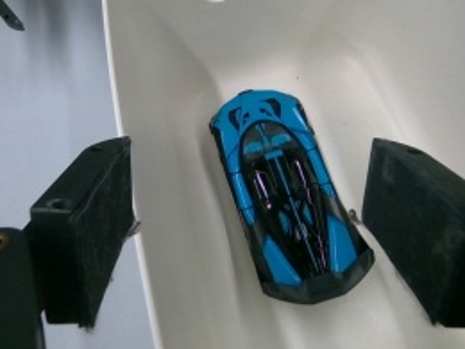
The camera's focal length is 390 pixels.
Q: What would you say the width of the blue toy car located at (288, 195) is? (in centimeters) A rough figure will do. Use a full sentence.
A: Edge to edge, the blue toy car located at (288, 195) spans 6 cm.
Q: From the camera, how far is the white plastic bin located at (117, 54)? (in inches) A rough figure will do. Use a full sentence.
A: The estimated depth of the white plastic bin located at (117, 54) from the camera is 7 in.
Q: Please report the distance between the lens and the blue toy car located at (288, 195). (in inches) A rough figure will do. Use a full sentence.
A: The camera sees the blue toy car located at (288, 195) at a depth of 10 in.
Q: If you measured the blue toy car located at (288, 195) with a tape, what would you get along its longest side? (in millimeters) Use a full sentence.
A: In real life, the blue toy car located at (288, 195) is about 147 mm long.
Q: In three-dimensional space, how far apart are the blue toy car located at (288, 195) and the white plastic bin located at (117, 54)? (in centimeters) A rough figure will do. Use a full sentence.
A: distance from the blue toy car located at (288, 195) to the white plastic bin located at (117, 54) is roughly 14 cm
